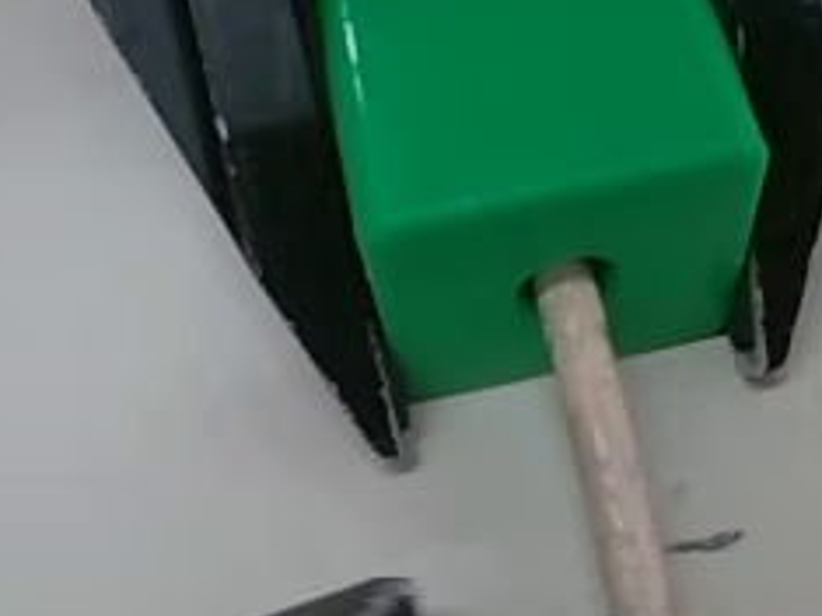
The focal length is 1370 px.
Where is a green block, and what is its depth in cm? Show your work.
Location: (533, 75)
Endpoints: (344, 158), (735, 76)
Span in pixels = √((735 − 344)² + (158 − 76)²) = 400 px
Physical span ≈ 2.9 cm
Distance = focal length × physical span / span in pixels = 1370 × 2.9 / 400 = 9.9 cm
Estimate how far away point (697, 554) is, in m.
0.11
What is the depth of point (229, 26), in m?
0.10
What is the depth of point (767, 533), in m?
0.11
